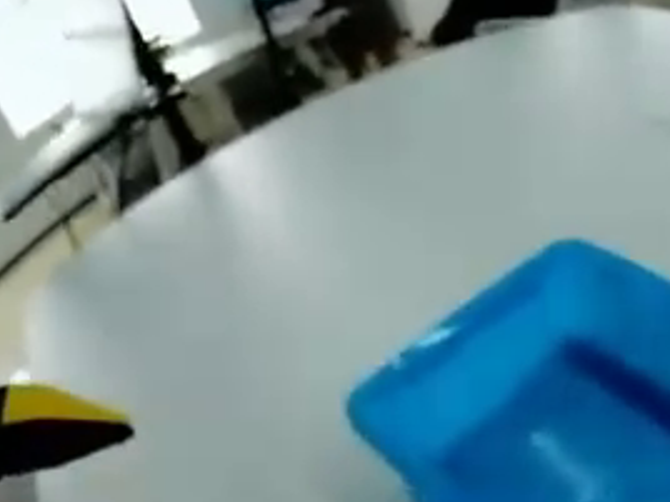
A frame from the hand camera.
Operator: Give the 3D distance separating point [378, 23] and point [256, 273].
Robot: 235.7 cm
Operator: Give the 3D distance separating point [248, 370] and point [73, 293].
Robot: 33.4 cm
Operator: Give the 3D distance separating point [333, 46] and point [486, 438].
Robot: 235.8 cm
